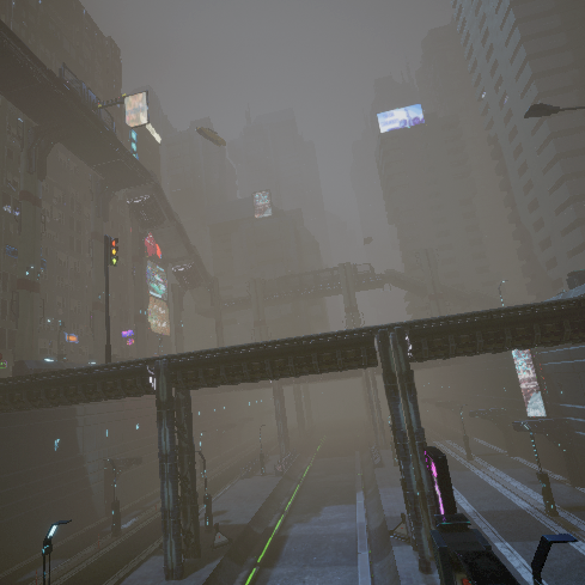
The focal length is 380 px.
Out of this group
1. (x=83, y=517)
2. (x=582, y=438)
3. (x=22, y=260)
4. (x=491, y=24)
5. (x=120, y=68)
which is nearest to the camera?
(x=582, y=438)

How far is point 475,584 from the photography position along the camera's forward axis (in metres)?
10.3

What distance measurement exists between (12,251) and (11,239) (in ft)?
21.5

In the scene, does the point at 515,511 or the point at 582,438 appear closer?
the point at 515,511

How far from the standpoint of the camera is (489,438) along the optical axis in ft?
160

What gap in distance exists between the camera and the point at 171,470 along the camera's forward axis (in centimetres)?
2126

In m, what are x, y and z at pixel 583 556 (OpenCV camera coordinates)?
(13.91, 12.77, 18.85)

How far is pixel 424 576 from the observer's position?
1825cm

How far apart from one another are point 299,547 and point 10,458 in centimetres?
2099

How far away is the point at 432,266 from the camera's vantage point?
6683cm

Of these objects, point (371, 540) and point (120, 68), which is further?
point (120, 68)

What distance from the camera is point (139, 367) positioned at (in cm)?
2228

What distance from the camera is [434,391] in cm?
7658

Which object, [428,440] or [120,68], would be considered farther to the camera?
[120,68]

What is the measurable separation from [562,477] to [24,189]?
5434cm

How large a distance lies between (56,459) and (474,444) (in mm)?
46985

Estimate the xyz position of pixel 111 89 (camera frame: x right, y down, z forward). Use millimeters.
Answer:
(-32274, -35913, 67469)

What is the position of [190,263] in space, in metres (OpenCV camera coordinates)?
(-17.22, -4.67, 63.27)

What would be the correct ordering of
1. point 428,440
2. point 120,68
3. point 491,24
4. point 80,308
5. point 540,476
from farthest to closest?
point 120,68
point 491,24
point 428,440
point 80,308
point 540,476

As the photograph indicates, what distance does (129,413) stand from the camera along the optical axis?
130ft

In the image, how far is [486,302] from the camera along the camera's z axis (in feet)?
218

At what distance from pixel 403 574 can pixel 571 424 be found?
19272 mm

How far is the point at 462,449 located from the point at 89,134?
5593 cm
